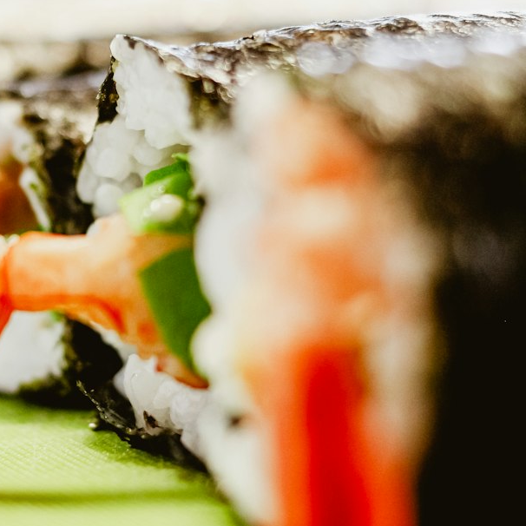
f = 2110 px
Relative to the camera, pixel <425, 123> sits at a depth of 189 mm.
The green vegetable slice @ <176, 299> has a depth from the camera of 216 mm.
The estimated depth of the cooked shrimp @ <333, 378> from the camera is 184 mm.
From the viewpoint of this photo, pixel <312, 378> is 183 mm away.
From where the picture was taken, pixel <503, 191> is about 191 mm away.
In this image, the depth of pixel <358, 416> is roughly 185 mm.
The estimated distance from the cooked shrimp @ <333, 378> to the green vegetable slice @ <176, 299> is 35 mm.
